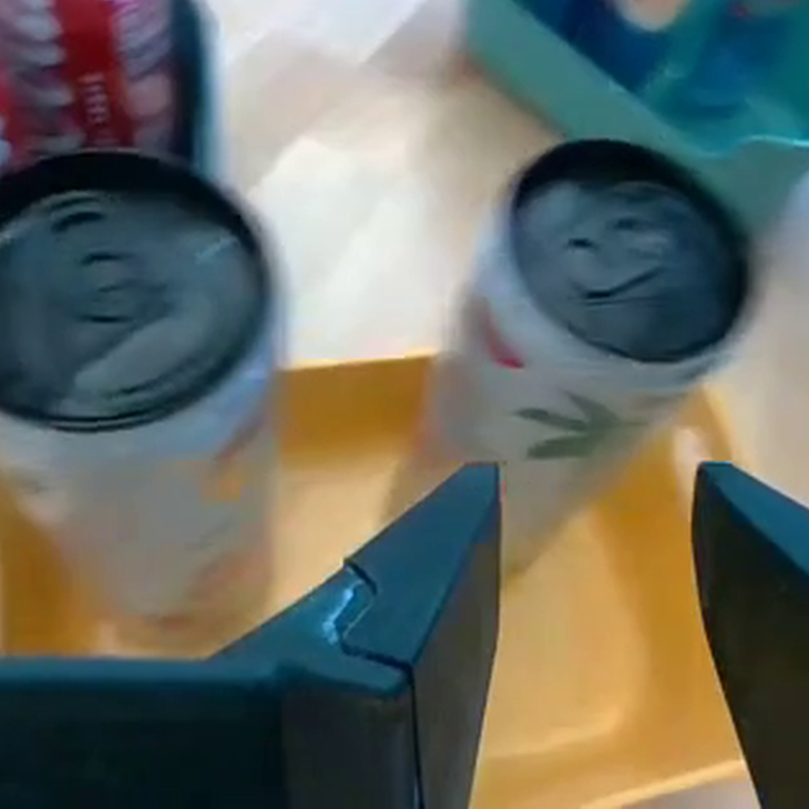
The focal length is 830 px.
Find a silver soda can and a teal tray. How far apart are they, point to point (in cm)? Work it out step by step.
Silver soda can: pixel (103, 311), depth ≈ 13.1 cm
Teal tray: pixel (751, 152), depth ≈ 33.6 cm
Offset in the image plane ≈ 18.3 cm
Depth offset = 33.6 - 13.1 = 20.5 cm
Straight-line distance = √(offset in the image plane² + depth offset²) = √(18.3² + 20.5²) = 27.5 cm
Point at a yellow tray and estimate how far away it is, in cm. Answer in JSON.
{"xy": [608, 733], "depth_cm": 27.0}
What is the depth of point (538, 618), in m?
0.284
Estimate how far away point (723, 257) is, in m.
0.169
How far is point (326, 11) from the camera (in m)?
0.411
